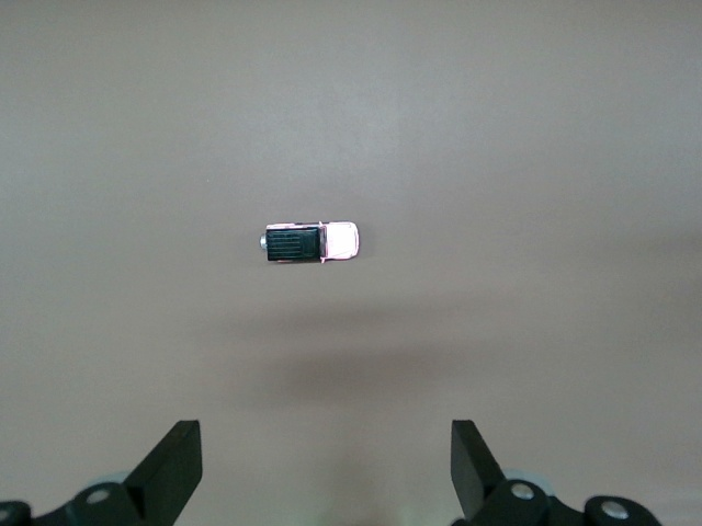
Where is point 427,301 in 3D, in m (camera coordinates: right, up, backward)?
(0.106, -0.050, -0.619)

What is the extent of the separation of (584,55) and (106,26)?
63.6cm

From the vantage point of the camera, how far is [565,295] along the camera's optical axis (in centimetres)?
61.7

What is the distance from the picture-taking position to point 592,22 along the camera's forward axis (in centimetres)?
55.7

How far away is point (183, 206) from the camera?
59.7 cm

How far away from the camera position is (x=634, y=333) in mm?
627

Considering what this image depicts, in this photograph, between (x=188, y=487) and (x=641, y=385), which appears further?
(x=641, y=385)

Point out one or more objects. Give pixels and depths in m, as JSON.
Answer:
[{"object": "toy", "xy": [314, 242], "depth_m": 0.568}]

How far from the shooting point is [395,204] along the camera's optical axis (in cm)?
59.7

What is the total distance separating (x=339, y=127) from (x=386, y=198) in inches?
4.58

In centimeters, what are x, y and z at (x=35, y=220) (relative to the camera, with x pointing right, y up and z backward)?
(-45.4, 6.7, -60.0)

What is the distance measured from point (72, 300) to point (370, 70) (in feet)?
1.766

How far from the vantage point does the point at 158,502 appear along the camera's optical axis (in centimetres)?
11.9

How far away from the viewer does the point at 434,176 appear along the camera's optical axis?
23.23 inches

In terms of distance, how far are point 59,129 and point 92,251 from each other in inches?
6.74

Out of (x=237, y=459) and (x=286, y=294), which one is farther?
(x=237, y=459)

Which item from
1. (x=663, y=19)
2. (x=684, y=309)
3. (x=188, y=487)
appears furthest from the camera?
(x=684, y=309)

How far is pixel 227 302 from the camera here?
62.0 cm
